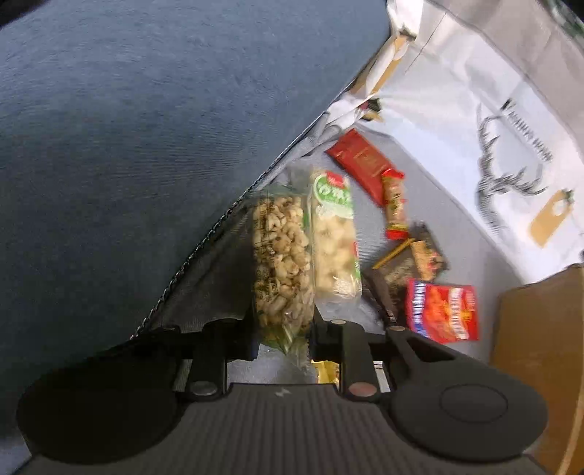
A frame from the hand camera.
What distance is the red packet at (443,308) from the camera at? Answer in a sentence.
The red packet at (443,308) is at a depth of 21.5 cm.
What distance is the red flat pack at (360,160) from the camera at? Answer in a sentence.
The red flat pack at (360,160) is at a depth of 26.2 cm.
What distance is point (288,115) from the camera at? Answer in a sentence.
Point (288,115) is at a depth of 14.9 cm.
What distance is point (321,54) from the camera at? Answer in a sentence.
Point (321,54) is at a depth of 13.7 cm.
